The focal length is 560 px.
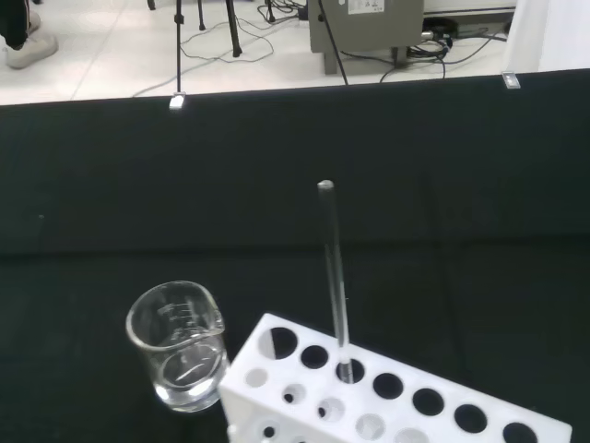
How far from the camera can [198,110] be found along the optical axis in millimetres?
844

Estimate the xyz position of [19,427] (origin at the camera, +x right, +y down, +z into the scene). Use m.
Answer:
(-0.239, 0.177, 0.488)

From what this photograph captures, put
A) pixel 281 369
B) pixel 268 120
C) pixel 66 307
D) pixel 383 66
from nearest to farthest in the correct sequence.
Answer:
pixel 281 369, pixel 66 307, pixel 268 120, pixel 383 66

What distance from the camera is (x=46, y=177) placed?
29.52 inches

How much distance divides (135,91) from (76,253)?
190.9 cm

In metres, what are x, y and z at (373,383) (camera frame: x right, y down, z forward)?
(0.054, 0.115, 0.404)

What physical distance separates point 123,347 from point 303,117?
418 mm

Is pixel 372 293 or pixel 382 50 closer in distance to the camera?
pixel 372 293

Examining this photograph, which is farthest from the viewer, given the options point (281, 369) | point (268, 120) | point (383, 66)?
point (383, 66)

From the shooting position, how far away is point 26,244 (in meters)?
0.658

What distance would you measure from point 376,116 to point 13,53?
2432 millimetres

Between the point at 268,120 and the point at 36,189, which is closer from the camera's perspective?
the point at 36,189

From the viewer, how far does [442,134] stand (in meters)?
0.752

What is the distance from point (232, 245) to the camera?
63.1 centimetres

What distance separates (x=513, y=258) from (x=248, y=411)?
0.326 meters

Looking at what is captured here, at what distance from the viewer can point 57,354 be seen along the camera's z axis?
541mm

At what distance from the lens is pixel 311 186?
696 mm

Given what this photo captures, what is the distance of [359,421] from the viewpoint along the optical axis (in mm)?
378

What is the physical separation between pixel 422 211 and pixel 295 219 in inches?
5.78

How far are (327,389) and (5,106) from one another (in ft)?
2.476

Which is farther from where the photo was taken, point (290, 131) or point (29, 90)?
point (29, 90)

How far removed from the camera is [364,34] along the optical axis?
226.6 cm

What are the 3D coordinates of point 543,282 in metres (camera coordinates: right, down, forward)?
(0.242, 0.060, 0.561)
